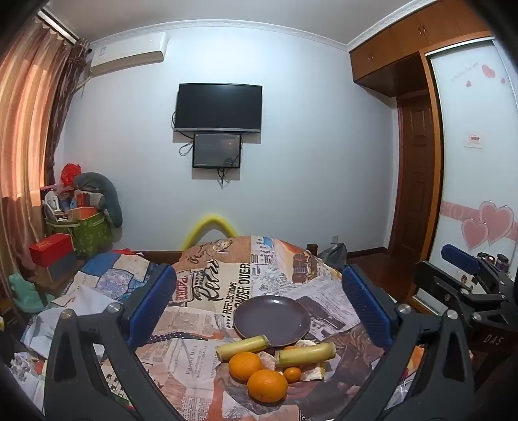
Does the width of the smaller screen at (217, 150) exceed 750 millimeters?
No.
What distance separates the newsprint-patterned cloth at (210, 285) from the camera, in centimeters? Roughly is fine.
64 centimeters.
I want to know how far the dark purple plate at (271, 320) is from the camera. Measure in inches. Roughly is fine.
18 inches.
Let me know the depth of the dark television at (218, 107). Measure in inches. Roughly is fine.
58 inches.
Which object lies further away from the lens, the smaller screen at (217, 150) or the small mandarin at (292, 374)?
The smaller screen.
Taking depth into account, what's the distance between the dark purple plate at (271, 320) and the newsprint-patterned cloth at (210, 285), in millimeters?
274 millimeters.
